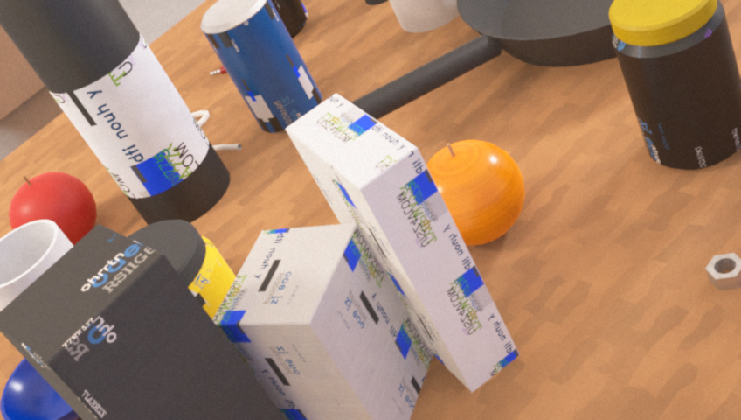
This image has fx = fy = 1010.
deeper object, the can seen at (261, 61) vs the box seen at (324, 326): can
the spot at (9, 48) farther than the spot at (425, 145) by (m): 2.389
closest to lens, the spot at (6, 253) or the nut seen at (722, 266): nut seen at (722, 266)
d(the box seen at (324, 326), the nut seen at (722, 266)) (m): 0.240
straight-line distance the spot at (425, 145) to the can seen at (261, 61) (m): 0.172
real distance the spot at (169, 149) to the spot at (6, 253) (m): 0.161
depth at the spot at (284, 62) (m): 0.898
